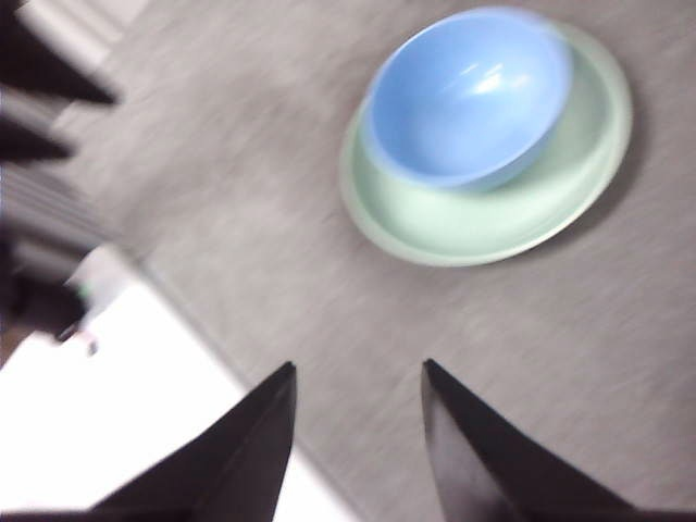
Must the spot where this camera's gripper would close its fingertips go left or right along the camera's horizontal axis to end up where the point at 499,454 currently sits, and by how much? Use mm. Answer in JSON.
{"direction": "right", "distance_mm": 22}

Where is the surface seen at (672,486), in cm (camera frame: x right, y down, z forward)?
(16.2, 11.7, 25.2)

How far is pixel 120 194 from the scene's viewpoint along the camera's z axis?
0.553 metres

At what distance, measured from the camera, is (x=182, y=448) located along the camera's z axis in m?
0.082

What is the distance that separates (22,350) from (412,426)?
45.3 centimetres

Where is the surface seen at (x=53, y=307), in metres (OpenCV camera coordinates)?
(-0.294, 0.046, 0.479)

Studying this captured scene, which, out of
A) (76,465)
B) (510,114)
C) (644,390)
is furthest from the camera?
(76,465)

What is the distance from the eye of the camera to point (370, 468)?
1.065ft

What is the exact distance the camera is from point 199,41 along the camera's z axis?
587mm

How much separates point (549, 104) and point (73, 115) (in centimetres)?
62.2

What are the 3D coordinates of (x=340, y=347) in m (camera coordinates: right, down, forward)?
(-0.012, 0.066, 0.365)

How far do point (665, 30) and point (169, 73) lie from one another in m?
0.512

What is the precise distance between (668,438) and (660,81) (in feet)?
0.744

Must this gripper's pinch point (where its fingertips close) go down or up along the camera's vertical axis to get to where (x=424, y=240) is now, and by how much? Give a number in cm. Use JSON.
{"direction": "up", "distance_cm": 4.3}

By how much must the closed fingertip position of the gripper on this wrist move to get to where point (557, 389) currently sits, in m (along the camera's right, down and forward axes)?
(0.117, 0.047, 0.167)

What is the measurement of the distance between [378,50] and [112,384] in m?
0.394

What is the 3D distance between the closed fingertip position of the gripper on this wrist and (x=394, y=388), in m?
0.222

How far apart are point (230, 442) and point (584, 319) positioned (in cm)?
26.6

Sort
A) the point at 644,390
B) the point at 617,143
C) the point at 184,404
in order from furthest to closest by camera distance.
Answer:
the point at 184,404 → the point at 617,143 → the point at 644,390

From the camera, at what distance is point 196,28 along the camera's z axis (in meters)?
0.600

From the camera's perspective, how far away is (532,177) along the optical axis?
1.112 ft

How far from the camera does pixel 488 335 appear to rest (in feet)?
1.048

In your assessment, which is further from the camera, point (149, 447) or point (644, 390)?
point (149, 447)

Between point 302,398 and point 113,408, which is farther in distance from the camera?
point 113,408

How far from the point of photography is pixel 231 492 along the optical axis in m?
0.077

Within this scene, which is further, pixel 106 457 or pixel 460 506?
pixel 106 457

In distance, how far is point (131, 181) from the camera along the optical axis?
553mm
